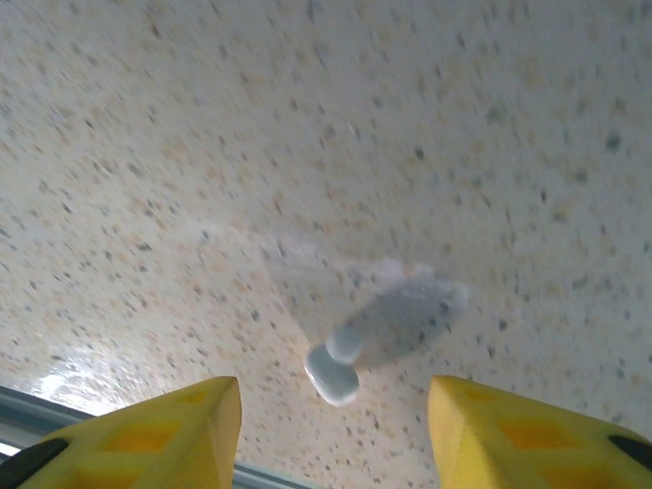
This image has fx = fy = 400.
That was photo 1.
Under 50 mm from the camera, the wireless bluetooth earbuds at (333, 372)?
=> no
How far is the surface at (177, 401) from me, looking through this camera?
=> I'd estimate 77 mm.
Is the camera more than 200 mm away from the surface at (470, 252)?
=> no
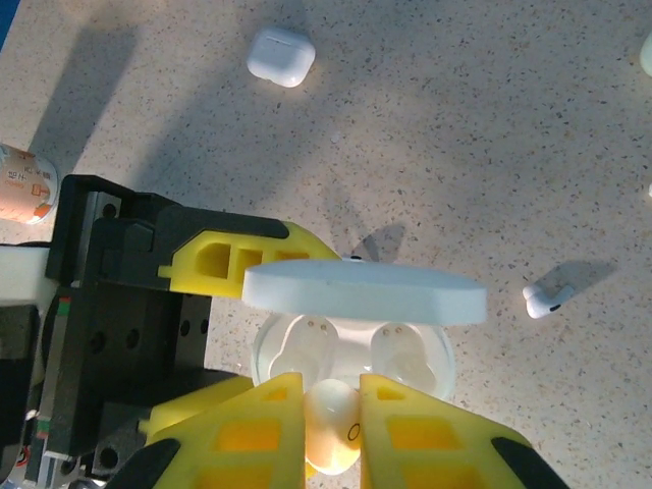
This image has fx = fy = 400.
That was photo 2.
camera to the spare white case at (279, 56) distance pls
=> Close to 337 mm.
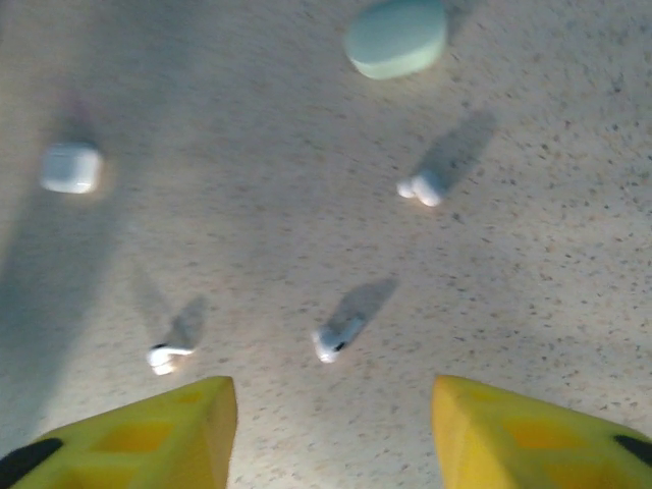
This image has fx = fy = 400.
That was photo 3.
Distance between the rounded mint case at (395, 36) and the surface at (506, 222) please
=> Roughly 124 mm in a straight line.
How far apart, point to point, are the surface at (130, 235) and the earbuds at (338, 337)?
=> Best guess: 202 mm.
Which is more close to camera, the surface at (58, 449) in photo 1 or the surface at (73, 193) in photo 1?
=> That's the surface at (58, 449) in photo 1.
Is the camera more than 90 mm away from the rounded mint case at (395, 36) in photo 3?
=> yes
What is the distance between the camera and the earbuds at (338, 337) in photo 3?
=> About 234 mm from the camera.
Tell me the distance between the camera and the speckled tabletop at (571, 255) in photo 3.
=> It's about 203 mm away.
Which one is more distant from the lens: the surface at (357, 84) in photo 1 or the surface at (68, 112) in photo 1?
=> The surface at (68, 112) in photo 1 lies farther out.
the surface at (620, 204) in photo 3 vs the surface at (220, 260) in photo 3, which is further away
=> It's the surface at (220, 260) in photo 3.
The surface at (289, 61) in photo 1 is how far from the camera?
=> 109 mm, roughly.
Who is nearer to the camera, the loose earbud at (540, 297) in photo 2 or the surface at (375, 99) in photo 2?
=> The loose earbud at (540, 297) in photo 2 is closer to the camera.
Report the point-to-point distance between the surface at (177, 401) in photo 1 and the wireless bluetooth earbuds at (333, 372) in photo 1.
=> I get 62 mm.
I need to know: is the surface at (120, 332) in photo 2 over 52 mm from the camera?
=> yes
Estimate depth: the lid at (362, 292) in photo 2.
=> Looks like 80 mm.
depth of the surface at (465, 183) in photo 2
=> Maybe 297 mm.
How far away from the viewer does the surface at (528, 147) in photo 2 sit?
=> It's about 286 mm away.
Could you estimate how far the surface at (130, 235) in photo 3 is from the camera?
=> Looks like 326 mm.
